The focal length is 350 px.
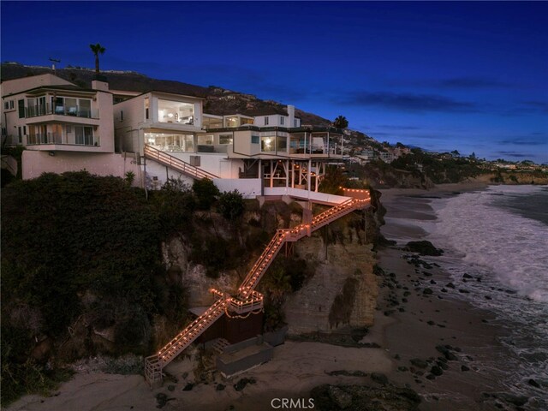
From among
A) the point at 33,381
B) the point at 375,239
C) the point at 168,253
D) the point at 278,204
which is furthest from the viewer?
the point at 375,239

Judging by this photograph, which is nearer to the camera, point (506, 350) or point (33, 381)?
point (33, 381)

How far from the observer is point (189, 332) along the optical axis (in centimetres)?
2039

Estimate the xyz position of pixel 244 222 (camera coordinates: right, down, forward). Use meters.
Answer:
(-2.25, 1.27, 26.58)

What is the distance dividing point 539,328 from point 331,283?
17207mm

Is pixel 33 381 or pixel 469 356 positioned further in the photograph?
pixel 469 356

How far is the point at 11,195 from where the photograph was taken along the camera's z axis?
21.8 metres

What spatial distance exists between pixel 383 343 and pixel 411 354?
1.91 meters

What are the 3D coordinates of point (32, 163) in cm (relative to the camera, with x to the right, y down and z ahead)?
(-1964, -345, 2848)

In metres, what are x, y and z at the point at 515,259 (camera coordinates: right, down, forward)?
(30.89, 6.83, 44.62)

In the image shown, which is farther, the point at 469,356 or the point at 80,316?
the point at 469,356

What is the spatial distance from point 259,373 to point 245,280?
5817 millimetres

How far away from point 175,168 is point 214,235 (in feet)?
26.0

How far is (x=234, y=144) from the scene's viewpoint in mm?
35656

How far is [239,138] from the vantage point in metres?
35.2

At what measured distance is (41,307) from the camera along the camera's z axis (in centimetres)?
1892

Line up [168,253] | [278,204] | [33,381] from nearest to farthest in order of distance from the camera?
[33,381] < [168,253] < [278,204]

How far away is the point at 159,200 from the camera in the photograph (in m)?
25.6

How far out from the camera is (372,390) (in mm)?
19109

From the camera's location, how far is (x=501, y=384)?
20.7m

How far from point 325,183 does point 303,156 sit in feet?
12.1

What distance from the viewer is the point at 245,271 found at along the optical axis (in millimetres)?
24906

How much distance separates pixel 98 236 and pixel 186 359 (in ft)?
30.1
